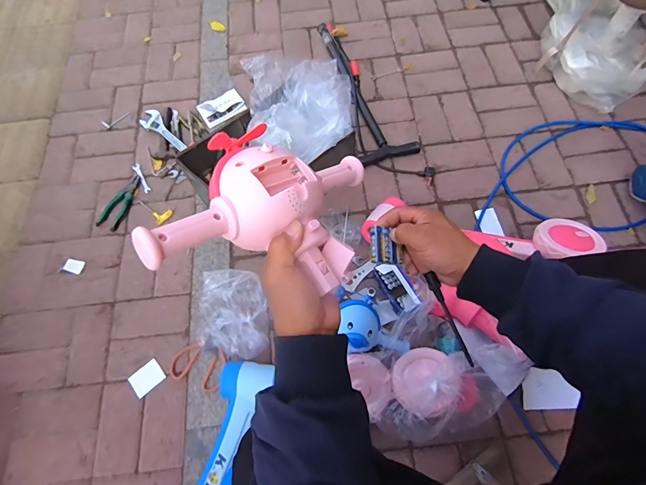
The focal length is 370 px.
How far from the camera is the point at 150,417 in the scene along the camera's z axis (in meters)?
0.850

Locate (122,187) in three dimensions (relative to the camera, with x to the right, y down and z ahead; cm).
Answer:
(-59.4, -16.2, 111.2)

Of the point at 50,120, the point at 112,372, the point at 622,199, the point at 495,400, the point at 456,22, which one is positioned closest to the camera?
the point at 495,400

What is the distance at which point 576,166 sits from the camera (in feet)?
3.601

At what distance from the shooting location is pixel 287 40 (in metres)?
1.341

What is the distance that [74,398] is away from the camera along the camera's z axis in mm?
864

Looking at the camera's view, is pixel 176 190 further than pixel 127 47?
No

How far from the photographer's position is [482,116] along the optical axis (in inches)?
46.36

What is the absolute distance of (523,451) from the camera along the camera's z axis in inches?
31.41

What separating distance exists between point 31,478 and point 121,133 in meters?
0.942

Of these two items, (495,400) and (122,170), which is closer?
(495,400)

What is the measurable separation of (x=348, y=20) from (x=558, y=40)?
2.279ft

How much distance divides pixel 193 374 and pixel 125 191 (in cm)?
58.0

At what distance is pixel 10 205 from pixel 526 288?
132.7 cm

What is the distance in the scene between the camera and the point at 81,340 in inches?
37.05

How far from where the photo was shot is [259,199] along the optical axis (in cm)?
35.9

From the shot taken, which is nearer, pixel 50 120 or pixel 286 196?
pixel 286 196

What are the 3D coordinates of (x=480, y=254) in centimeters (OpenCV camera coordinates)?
(19.3, 1.5, 46.0)

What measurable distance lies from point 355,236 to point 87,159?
34.13 inches

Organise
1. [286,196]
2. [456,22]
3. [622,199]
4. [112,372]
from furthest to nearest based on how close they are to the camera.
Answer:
[456,22], [622,199], [112,372], [286,196]

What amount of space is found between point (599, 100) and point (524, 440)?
0.975m

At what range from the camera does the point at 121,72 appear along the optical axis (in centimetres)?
130.5

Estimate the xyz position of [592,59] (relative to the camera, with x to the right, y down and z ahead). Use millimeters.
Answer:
(809, -550, 1125)
